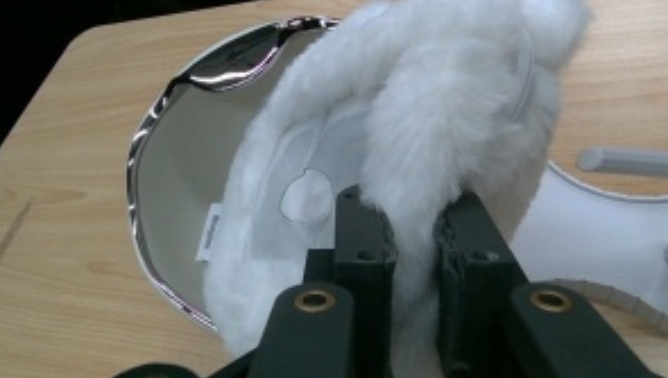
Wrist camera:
Do you think the point at (345, 331) or the point at (177, 250) is closer to the camera?
point at (345, 331)
What distance is the point at (632, 105) from the camera at? Use cm. Digits only.
24.9
How far is the point at (64, 91) from where the picture was taken? Use cm. Digits only.
45.1
Report the depth value at the point at (184, 356). Use cm. Digits only.
26.1
Find the distance between the point at (19, 198) and the camera. Use cm. Digits only.
38.8
What's the depth of the point at (200, 259) in this frame? Use cm. Digits only.
20.0
Using depth, how far is the point at (177, 250) from the point at (200, 259)? Use cm. Digits only.
0.9
